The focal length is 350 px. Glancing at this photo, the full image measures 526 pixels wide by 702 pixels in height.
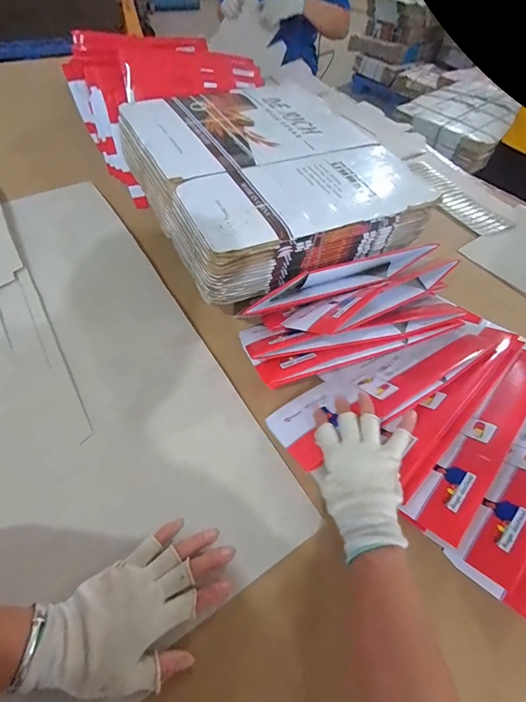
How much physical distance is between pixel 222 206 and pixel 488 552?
54.9 cm

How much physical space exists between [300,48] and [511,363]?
4.416 ft

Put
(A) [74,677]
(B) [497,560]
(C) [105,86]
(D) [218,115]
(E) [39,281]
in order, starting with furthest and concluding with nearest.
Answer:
(C) [105,86], (D) [218,115], (E) [39,281], (B) [497,560], (A) [74,677]

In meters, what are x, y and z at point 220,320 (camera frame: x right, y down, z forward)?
(-0.075, -0.054, 0.623)

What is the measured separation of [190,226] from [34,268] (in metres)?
0.338

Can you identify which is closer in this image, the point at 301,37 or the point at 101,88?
the point at 101,88

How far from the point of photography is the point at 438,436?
443 millimetres

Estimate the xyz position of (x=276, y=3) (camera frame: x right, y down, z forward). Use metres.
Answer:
(0.047, -1.217, 1.238)

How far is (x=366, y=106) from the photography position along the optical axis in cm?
114.2

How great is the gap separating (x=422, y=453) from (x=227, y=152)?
0.570 meters

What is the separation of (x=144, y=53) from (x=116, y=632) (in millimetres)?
1037

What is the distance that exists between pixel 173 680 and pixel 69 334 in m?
0.451

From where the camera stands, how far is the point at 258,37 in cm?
129.5

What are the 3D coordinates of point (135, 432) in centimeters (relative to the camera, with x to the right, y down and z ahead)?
(-16.5, 10.6, 45.9)

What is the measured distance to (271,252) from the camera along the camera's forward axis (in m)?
0.522

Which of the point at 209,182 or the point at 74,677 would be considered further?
the point at 209,182

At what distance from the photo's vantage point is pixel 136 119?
706 millimetres

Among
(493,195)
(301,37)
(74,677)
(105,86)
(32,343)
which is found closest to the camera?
(74,677)

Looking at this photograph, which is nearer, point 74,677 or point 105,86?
point 74,677

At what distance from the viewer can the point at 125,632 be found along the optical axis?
318 mm

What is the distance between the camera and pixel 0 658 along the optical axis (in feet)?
0.909

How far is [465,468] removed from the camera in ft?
1.399

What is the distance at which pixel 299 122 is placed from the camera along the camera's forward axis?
715 millimetres
